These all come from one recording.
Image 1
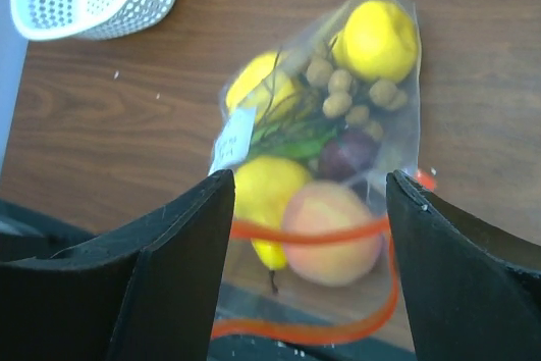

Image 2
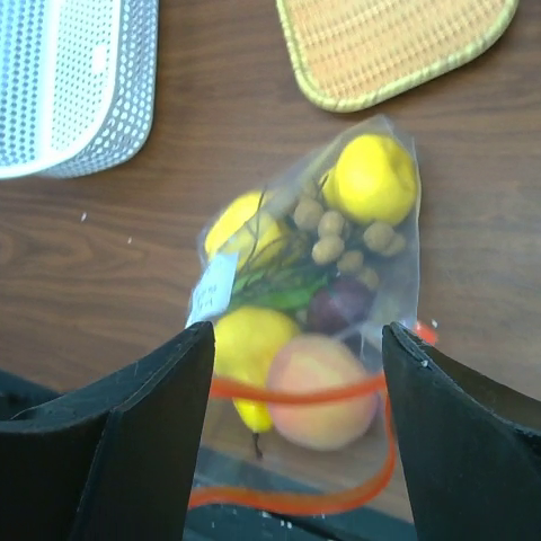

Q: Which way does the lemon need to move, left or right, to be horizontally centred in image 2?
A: left
